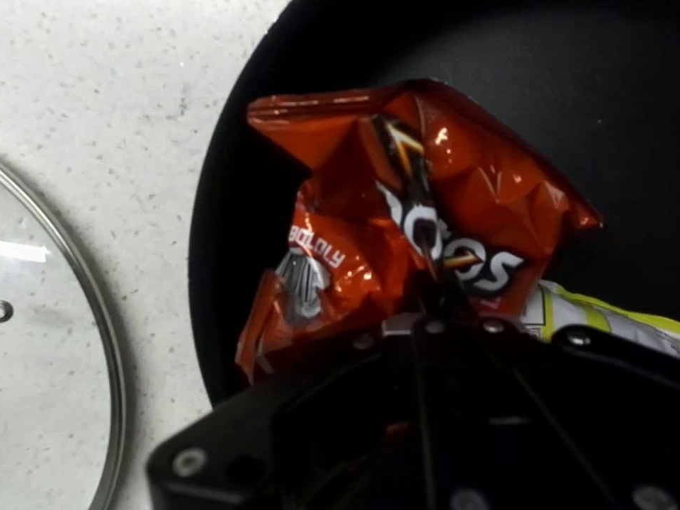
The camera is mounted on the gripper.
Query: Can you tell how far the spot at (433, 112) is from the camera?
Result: Around 154 mm.
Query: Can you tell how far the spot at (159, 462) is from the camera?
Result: Around 85 mm.
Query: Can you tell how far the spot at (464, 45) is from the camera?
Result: Around 218 mm.
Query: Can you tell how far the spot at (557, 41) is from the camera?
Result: Around 216 mm.
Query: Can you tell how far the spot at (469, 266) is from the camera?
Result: Around 162 mm.
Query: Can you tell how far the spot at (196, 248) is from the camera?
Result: Around 180 mm.
